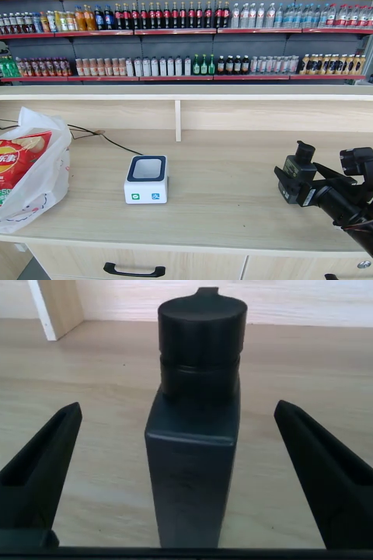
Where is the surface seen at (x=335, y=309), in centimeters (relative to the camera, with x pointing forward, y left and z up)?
(41.0, -22.8, 17.0)

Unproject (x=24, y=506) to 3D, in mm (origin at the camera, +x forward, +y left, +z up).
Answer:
(64, 44, -23)

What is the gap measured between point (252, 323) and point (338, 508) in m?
0.41

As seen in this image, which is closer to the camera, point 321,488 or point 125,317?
point 321,488

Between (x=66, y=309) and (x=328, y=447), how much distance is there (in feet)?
1.51

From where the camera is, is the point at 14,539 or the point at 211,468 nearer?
the point at 14,539

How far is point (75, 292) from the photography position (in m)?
0.43

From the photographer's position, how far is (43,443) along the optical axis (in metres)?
0.09

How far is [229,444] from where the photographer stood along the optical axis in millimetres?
88

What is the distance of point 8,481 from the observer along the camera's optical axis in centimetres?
7.2

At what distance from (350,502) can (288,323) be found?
0.42 m

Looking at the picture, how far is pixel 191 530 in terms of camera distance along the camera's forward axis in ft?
0.41

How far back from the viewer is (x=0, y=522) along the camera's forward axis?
5.9 cm

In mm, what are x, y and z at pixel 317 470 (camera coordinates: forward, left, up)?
(94, -46, -18)

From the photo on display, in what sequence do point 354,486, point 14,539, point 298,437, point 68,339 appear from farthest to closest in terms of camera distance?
point 68,339 → point 298,437 → point 354,486 → point 14,539

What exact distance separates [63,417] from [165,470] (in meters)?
0.05

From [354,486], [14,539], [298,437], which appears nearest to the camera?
[14,539]

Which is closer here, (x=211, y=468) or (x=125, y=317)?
(x=211, y=468)

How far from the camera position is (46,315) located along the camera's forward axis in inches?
15.03

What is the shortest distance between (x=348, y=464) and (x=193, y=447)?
0.171ft

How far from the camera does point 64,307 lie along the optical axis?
414mm

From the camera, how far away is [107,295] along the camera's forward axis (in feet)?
1.43

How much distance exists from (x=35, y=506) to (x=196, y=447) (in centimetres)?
5.4
